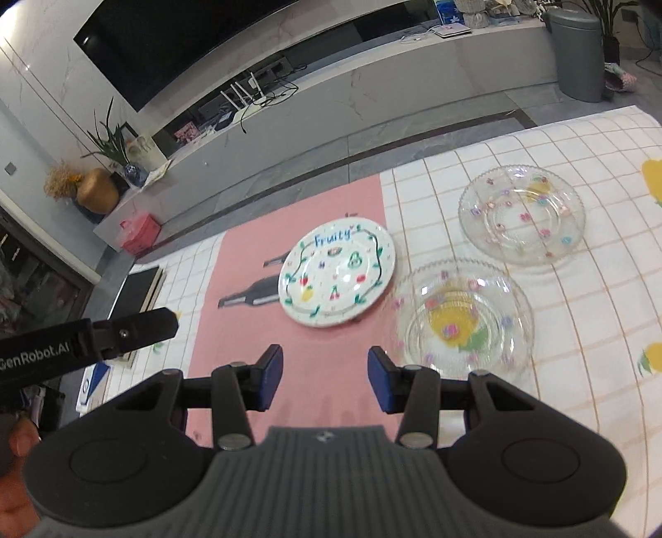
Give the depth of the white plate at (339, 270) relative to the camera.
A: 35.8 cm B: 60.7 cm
A
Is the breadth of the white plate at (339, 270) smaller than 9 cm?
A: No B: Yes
A
